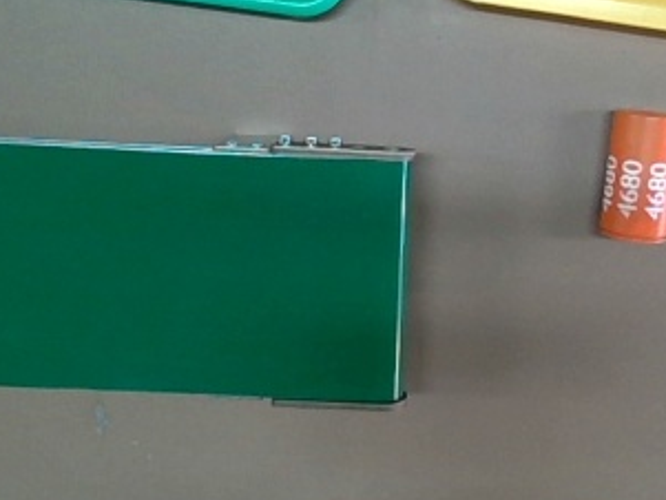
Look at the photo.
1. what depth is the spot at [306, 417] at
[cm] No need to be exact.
62 centimetres
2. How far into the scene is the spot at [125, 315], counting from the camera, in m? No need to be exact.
0.53 metres
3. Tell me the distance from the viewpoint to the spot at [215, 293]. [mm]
524 millimetres
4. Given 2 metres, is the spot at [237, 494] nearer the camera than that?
yes
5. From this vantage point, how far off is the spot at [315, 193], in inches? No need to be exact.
20 inches
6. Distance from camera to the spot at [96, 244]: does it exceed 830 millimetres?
no
